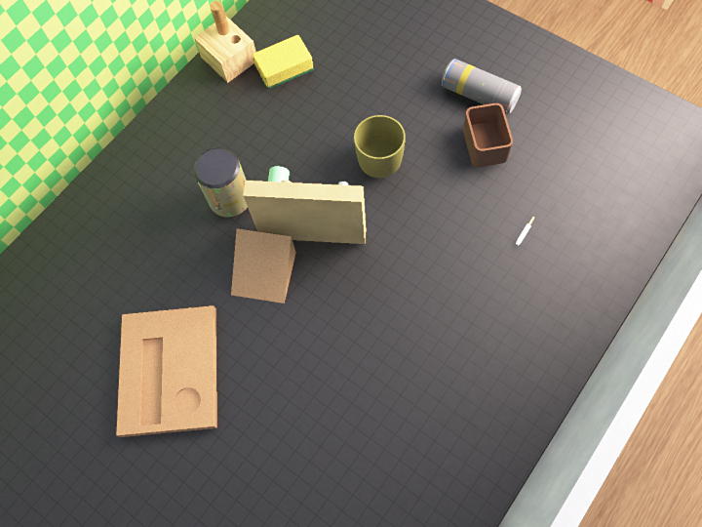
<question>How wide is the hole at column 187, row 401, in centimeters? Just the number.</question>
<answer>4.1</answer>
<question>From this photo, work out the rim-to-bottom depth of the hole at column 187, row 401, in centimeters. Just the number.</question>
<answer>0.4</answer>
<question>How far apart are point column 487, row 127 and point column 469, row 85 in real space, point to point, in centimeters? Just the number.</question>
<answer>8.0</answer>
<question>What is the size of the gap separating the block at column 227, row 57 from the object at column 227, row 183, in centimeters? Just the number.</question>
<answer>21.0</answer>
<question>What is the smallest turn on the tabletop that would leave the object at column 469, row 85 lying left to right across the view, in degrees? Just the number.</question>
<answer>30</answer>
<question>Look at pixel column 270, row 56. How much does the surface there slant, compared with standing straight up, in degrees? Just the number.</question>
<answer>90</answer>
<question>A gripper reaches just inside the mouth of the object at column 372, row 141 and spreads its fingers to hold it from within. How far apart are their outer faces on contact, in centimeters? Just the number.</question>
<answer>8.0</answer>
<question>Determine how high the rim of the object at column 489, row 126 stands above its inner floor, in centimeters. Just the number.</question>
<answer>5.0</answer>
